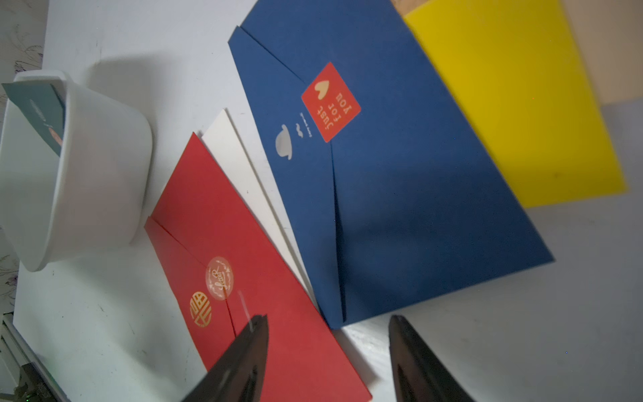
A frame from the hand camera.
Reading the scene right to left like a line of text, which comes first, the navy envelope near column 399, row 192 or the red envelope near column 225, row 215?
the navy envelope

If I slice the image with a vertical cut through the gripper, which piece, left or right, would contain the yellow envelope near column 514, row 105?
right

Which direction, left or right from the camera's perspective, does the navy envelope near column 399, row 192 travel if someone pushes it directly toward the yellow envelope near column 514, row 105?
right

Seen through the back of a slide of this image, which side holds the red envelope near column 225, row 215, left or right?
right

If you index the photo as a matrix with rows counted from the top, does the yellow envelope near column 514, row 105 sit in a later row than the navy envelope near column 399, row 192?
no

